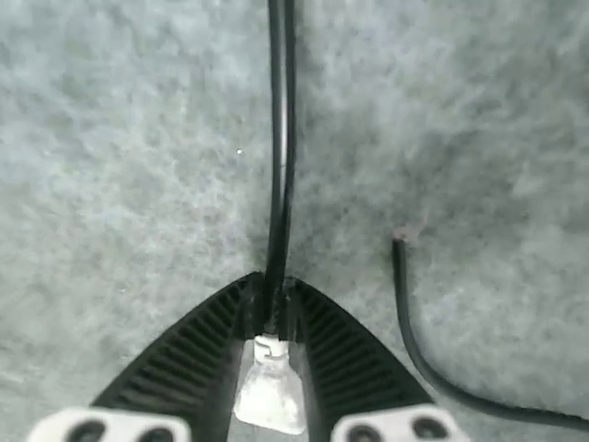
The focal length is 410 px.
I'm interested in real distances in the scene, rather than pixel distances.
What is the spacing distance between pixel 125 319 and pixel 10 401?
0.069 m

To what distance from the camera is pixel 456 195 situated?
0.107 meters

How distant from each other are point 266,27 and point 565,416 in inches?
6.38

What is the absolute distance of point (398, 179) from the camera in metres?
0.104

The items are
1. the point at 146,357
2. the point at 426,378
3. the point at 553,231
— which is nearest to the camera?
the point at 146,357

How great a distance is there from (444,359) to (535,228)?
0.176 feet

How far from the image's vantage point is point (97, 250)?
11.9 centimetres

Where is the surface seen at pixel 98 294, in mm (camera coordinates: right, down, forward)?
(-62, 22, 127)

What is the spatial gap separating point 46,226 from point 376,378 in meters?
0.096

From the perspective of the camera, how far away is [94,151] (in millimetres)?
103

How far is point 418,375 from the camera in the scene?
14.3cm

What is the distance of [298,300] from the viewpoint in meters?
0.113

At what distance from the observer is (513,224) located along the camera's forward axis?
0.110 metres

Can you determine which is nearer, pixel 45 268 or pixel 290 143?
pixel 290 143

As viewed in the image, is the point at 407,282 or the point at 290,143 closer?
the point at 290,143

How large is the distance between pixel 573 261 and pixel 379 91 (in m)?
0.074

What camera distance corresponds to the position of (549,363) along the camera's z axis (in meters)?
0.138

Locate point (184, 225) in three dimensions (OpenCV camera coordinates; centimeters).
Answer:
(-3.3, 0.1, 11.4)

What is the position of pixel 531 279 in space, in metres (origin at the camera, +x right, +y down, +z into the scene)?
(0.066, 0.017, 0.120)

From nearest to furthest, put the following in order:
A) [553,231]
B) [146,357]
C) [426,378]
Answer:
1. [146,357]
2. [553,231]
3. [426,378]

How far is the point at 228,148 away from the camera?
0.334 feet

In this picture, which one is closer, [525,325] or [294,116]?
[294,116]

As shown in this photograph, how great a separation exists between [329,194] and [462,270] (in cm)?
4.5
